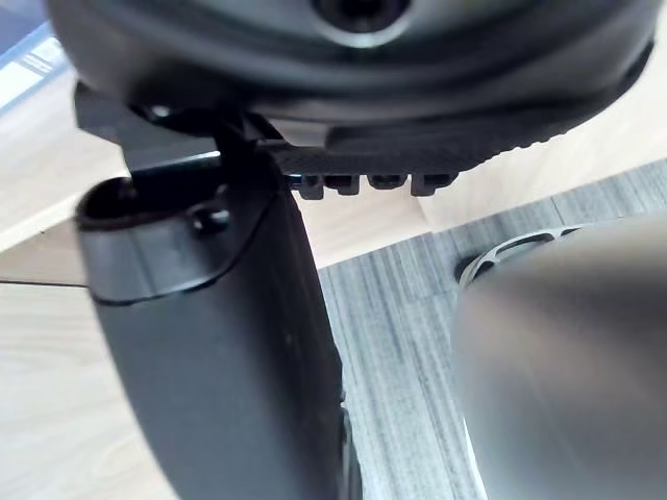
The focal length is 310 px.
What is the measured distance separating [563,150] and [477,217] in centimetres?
16.2

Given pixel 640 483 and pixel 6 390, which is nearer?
pixel 640 483

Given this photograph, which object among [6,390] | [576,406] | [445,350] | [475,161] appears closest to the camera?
[475,161]

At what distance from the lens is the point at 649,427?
0.079m

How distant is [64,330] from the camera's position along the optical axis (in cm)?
35.5

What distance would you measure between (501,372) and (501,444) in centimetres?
2.9

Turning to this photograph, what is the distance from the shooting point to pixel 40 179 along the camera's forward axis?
27.5 cm

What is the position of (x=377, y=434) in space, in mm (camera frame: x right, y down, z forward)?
(71, 335, 589)

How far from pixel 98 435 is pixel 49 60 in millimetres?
399

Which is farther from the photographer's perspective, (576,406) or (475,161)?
(576,406)

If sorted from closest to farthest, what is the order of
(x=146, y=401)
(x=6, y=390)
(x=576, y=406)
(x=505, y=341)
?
(x=146, y=401)
(x=576, y=406)
(x=505, y=341)
(x=6, y=390)

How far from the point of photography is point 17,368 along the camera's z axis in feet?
1.013

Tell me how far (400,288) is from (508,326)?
0.424 meters

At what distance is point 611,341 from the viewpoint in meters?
0.104

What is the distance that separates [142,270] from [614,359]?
0.129 meters

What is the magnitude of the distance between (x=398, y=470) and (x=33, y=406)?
53.9 cm

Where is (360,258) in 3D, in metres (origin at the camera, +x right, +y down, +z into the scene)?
(0.043, 0.008, 0.657)

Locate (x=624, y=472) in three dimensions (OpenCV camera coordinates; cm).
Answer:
(7.3, 5.6, 7.9)

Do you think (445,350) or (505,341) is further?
(445,350)

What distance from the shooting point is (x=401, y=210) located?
59.0 cm

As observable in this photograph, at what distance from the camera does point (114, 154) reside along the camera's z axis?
24.8 cm

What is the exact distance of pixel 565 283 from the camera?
0.141 metres

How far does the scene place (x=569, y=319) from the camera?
123 millimetres
